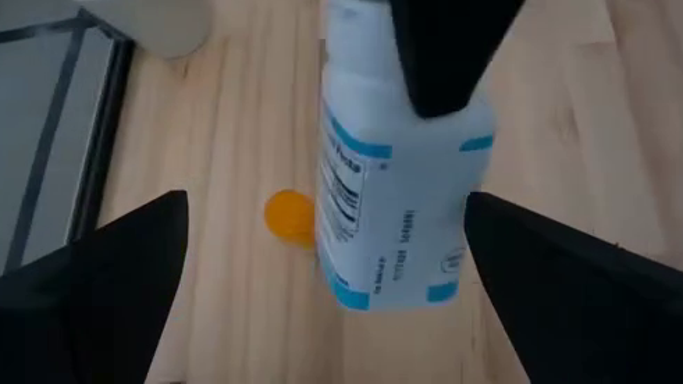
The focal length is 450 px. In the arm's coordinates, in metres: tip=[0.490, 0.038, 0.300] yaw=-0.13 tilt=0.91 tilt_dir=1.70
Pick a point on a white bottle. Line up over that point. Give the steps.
White bottle: pixel (405, 162)
Spot straight below the gripper: (346, 229)
Offset right in the image ≈ 0.018 m
Offset up in the image ≈ 0.010 m
Image right, in the arm's axes = (cos(yaw), sin(yaw)) = (cos(-0.13), sin(-0.13)) = (0.992, -0.130)
Image up, in the arm's axes = (-sin(yaw), cos(yaw)) = (0.130, 0.992)
Move = offset right × image right + offset up × image up = 0.018 × (0.992, -0.130) + 0.010 × (0.130, 0.992) = (0.019, 0.008) m
Target = tip + move = (0.490, 0.038) + (0.019, 0.008) = (0.509, 0.046) m
Distance to move = √(0.019² + 0.008²) = 0.021 m
Lined up to begin with (within 0.02 m)? 0.021 ≥ 0.02, so no
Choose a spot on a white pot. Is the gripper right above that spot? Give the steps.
White pot: pixel (155, 9)
Spot straight below the gripper: (346, 229)
Offset right in the image ≈ -0.222 m
Offset up in the image ≈ 0.313 m
Image right, in the arm's axes = (cos(yaw), sin(yaw)) = (cos(-0.13), sin(-0.13)) = (0.992, -0.130)
Image up, in the arm's axes = (-sin(yaw), cos(yaw)) = (0.130, 0.992)
Move = offset right × image right + offset up × image up = -0.222 × (0.992, -0.130) + 0.313 × (0.130, 0.992) = (-0.180, 0.339) m
Target = tip + move = (0.490, 0.038) + (-0.180, 0.339) = (0.310, 0.377) m
Distance to move = √((-0.180)² + 0.339²) = 0.384 m
Lined up (within 0.02 m)? 0.384 ≥ 0.02, so no
